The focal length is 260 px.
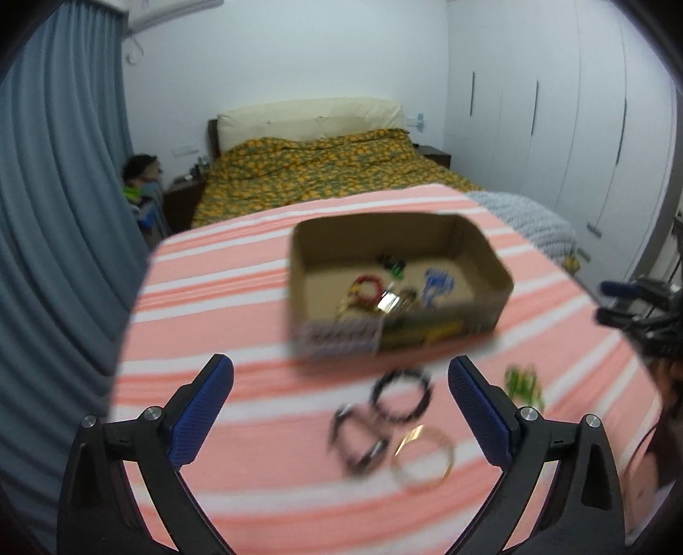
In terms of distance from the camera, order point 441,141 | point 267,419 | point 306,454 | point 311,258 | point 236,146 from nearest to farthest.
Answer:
point 306,454, point 267,419, point 311,258, point 236,146, point 441,141

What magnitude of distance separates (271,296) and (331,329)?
168 mm

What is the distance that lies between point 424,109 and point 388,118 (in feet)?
1.844

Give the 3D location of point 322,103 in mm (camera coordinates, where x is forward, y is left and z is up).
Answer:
(1880, 142, 1526)

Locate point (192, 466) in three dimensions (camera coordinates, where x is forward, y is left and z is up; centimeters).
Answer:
(20.9, 16.6, -20.8)

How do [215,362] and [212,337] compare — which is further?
[212,337]

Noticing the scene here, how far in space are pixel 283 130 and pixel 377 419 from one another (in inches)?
86.17

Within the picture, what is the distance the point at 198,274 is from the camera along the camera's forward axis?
46.8cm

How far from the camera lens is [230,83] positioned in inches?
63.32

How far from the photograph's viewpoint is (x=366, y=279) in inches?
16.99

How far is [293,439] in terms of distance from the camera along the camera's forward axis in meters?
0.248

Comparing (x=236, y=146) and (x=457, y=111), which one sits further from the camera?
(x=457, y=111)

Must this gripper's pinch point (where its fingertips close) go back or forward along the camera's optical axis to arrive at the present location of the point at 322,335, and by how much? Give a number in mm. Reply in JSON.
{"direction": "forward", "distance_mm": 159}

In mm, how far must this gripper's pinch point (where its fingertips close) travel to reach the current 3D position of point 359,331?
165

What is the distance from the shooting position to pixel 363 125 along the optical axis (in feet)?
6.714

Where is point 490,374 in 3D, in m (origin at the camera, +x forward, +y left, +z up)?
(0.295, -0.202, -0.122)

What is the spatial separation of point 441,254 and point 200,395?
0.484 metres

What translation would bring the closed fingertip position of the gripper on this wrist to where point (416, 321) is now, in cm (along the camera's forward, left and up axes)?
(16.3, -8.9, -1.0)

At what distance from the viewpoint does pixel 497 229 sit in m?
0.575

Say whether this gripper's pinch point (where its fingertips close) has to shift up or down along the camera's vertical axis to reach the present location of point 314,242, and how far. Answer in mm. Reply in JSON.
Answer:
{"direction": "up", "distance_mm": 102}

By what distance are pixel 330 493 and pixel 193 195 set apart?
2.284m

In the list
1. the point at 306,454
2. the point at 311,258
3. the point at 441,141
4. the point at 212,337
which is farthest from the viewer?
the point at 441,141

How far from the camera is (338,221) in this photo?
416 mm

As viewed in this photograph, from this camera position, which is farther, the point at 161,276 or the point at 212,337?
the point at 161,276

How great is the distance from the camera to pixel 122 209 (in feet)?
4.177

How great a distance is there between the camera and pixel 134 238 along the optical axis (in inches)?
55.51

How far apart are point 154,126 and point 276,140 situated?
1.195m
